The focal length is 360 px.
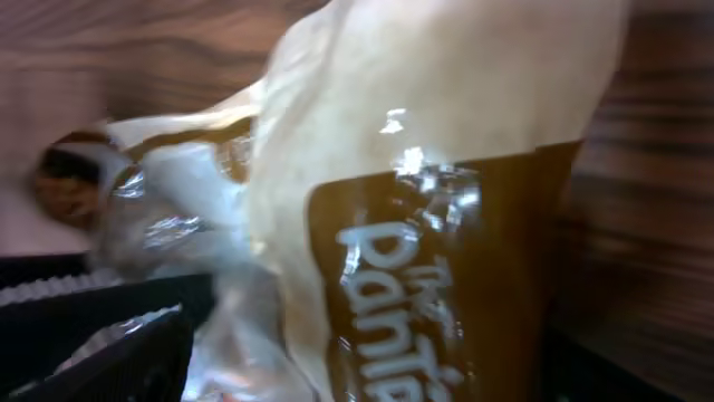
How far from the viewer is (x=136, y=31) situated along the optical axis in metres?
0.137

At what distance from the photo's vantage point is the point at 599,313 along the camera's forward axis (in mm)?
84

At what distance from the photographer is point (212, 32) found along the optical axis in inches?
4.63

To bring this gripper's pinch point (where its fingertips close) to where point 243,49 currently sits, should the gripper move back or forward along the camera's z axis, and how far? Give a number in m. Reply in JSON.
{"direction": "forward", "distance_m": 0.018}

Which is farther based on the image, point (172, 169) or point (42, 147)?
point (42, 147)

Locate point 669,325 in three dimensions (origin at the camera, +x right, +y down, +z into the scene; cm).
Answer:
(6.8, 2.7, 7.8)

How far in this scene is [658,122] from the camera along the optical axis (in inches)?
2.68

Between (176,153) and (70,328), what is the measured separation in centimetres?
6.4

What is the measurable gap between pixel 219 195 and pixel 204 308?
0.041 m

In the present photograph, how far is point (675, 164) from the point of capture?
0.069 meters

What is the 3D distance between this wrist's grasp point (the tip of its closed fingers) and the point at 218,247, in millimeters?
59

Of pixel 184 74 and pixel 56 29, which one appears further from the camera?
pixel 56 29

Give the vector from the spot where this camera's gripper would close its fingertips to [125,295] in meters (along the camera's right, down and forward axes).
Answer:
(-0.077, -0.002, 0.026)

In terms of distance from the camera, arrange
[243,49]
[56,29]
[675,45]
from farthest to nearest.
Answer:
[56,29], [243,49], [675,45]

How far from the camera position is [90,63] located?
16.0cm

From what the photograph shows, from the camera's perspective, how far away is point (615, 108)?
0.232 ft

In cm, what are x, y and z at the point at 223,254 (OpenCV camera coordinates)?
(-4.5, 1.9, 12.5)

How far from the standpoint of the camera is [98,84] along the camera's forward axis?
16.2cm

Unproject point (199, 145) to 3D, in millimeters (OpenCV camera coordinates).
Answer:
(-53, -18, 123)

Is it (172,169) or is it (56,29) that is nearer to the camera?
(172,169)

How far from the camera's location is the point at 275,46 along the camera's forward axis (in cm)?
10.7

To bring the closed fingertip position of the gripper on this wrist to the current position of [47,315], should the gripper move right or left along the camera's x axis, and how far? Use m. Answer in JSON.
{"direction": "left", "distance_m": 0.092}

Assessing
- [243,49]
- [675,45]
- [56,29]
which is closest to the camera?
[675,45]

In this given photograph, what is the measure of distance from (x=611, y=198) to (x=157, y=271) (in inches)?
5.58

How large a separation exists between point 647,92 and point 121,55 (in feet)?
0.573
